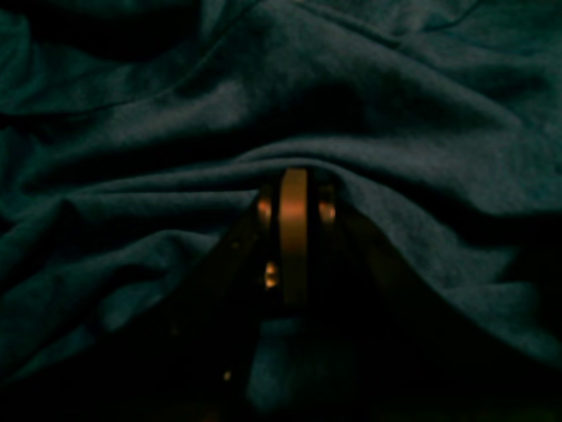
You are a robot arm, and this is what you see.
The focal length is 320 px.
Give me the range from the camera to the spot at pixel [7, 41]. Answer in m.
0.134 m
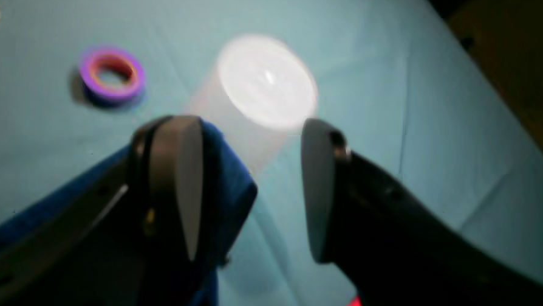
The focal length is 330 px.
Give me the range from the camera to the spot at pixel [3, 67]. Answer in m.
0.235 m
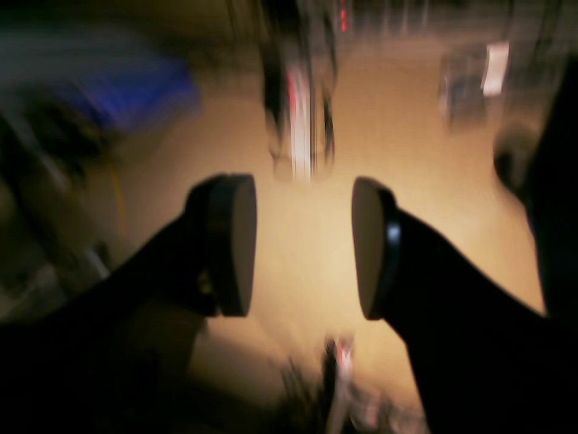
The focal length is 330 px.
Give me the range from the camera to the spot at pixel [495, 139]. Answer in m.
0.802 m
